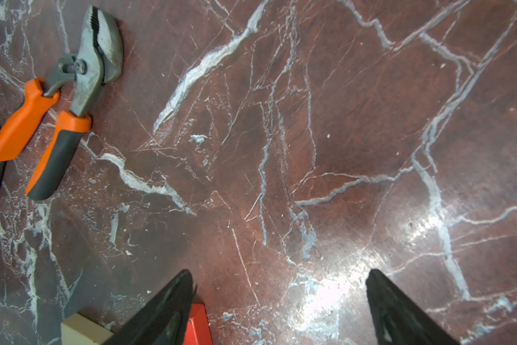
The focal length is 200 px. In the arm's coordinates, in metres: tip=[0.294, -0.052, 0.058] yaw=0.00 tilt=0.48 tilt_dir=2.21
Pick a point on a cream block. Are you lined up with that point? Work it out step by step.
Cream block: at (83, 333)
Spot straight below the gripper: (300, 236)
Error right in the image ~ -0.233 m
Error up in the image ~ -0.127 m
Image right, in the arm's axes = (cos(yaw), sin(yaw)) = (cos(0.00), sin(0.00)) = (1.000, 0.000)
Image up, in the arm's axes = (-sin(yaw), cos(yaw)) = (0.000, 1.000)
Move = error right * image right + error up * image up = -0.233 * (1.000, 0.000) + (-0.127) * (0.000, 1.000) = (-0.233, -0.127) m
Goal = tip + move = (0.294, -0.052) + (-0.233, -0.127) = (0.061, -0.179) m
Length of the move = sqrt((-0.233)**2 + (-0.127)**2) = 0.265 m
Lined up (within 0.02 m)? 0.265 >= 0.02, so no
